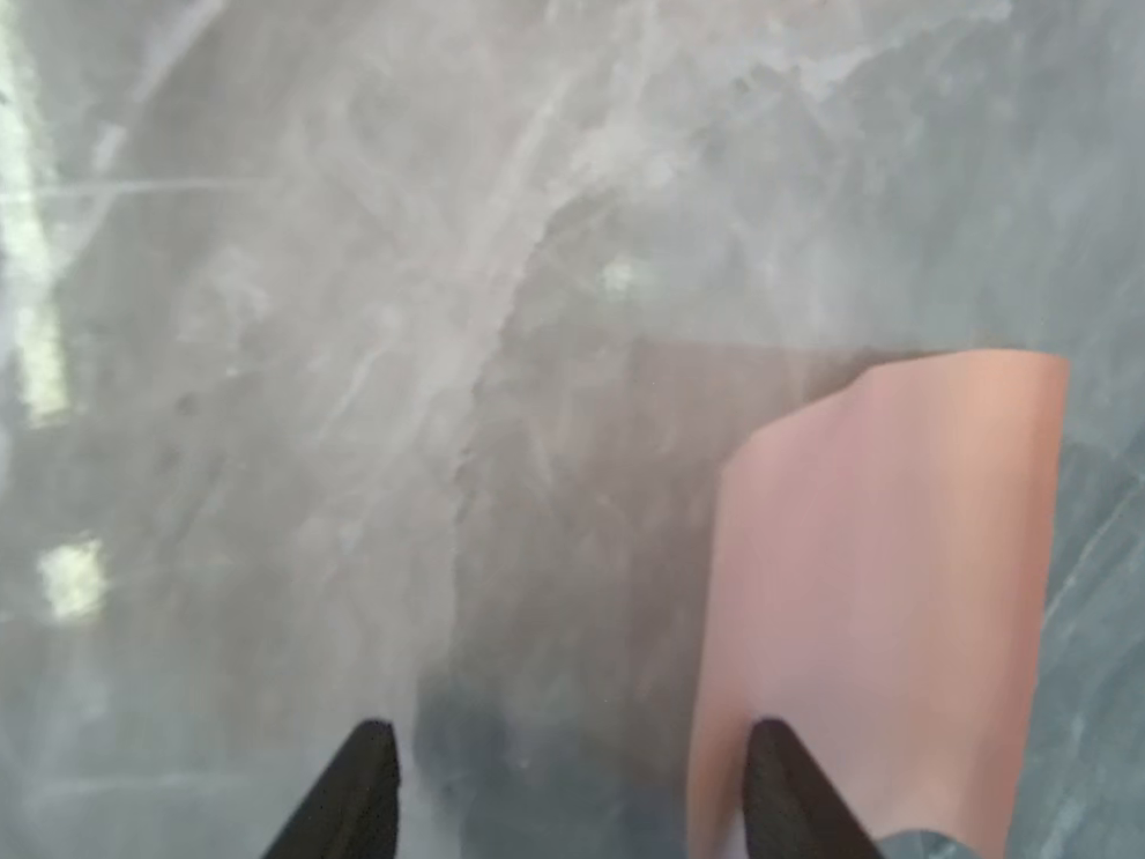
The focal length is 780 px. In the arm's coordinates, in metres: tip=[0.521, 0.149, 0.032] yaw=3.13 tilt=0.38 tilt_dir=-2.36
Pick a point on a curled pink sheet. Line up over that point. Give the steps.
Curled pink sheet: at (892, 494)
Going straight down, the gripper lands at: (549, 683)
Offset right in the picture ~ 0.051 m
Offset up in the picture ~ 0.023 m
Picture right, in the arm's axes = (cos(yaw), sin(yaw)) = (cos(3.13), sin(3.13)) = (-1.000, 0.012)
Picture up, in the arm's axes = (-sin(yaw), cos(yaw)) = (-0.012, -1.000)
Move = offset right * picture right + offset up * picture up = 0.051 * (-1.000, 0.012) + 0.023 * (-0.012, -1.000) = (-0.051, -0.022) m
New position = tip + move = (0.521, 0.149) + (-0.051, -0.022) = (0.470, 0.127) m
Length of the move = sqrt((-0.051)**2 + (-0.022)**2) = 0.056 m
Already lined up (within 0.02 m)? 0.056 >= 0.02, so no
